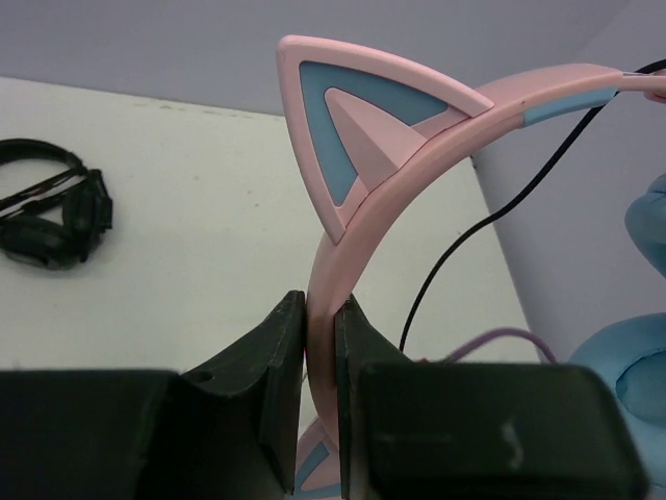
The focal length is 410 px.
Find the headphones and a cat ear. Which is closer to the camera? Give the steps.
Headphones: pixel (33, 240), depth ≈ 48.3 cm
Cat ear: pixel (364, 106), depth ≈ 9.7 cm
Comparison: 9.7 < 48.3
Closer: cat ear
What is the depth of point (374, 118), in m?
0.10
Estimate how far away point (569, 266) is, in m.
0.79
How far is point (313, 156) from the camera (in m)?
0.10
